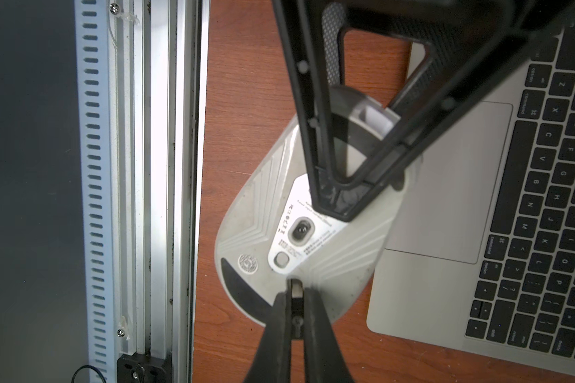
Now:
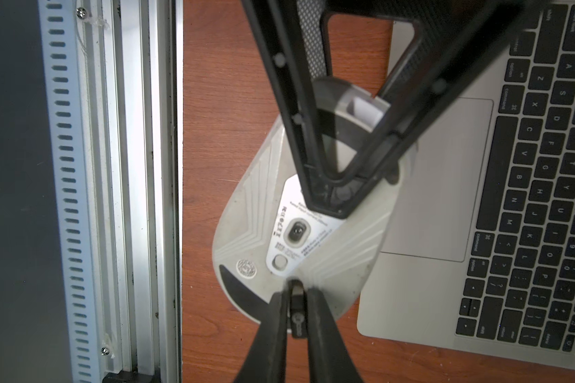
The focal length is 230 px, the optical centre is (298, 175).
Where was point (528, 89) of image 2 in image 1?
[548, 95]
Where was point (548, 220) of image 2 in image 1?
[564, 226]
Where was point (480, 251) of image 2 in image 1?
[493, 254]
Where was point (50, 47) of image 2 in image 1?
[83, 40]
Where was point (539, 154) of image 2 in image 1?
[557, 159]
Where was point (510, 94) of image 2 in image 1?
[530, 99]
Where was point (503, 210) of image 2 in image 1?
[518, 214]
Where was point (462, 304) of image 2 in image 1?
[473, 306]
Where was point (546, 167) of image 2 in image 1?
[564, 173]
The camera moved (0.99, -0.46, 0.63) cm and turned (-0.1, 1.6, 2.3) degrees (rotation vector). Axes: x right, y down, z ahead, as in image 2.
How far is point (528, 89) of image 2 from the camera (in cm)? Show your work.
Same point in image 1: (548, 95)
Lens distortion: small, but non-square pixels can throw off triangulation
Depth ≈ 18.7 cm
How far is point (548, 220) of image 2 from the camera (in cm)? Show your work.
Same point in image 1: (564, 226)
Lens distortion: small
Without the rotation = (564, 226) rotated by (0.1, -1.6, -2.3) degrees = (551, 214)
Disparity in y = 214 - 220 = -6 px, too small to triangulate
Depth ≈ 20.2 cm
